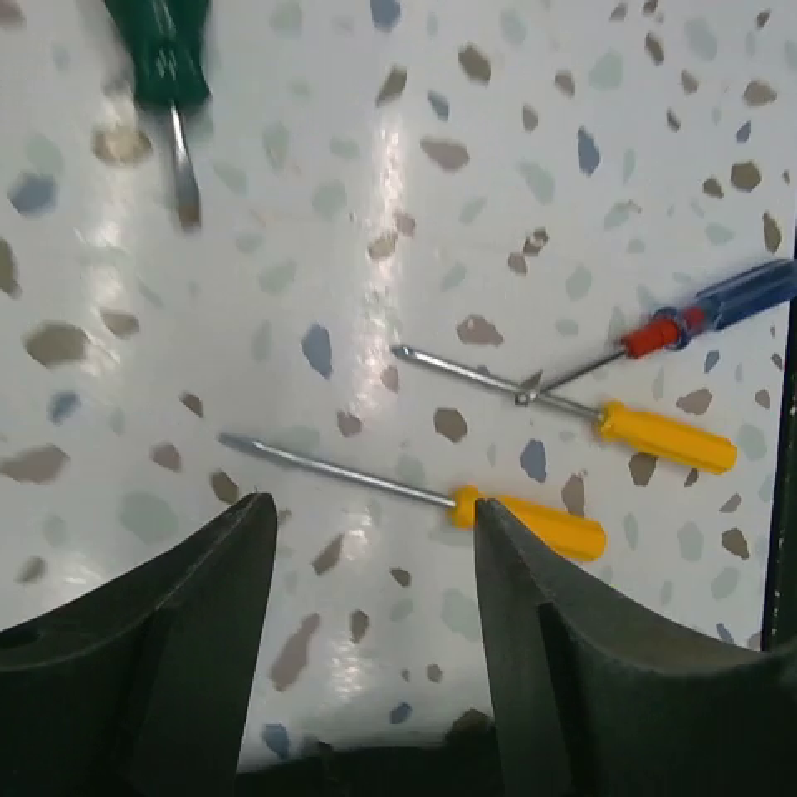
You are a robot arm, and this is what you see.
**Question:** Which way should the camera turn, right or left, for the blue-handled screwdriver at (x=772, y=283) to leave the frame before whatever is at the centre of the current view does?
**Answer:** left

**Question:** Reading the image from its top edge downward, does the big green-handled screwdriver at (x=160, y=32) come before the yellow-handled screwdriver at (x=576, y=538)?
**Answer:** yes

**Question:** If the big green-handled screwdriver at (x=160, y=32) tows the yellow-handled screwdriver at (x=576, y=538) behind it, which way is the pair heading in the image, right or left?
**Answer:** left

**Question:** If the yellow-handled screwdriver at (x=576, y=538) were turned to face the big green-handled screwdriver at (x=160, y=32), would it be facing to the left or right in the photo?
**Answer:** left

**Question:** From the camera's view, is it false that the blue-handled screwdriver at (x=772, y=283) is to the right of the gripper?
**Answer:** no

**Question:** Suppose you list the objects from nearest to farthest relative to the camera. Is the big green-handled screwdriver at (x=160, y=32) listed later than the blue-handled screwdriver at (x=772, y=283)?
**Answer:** no

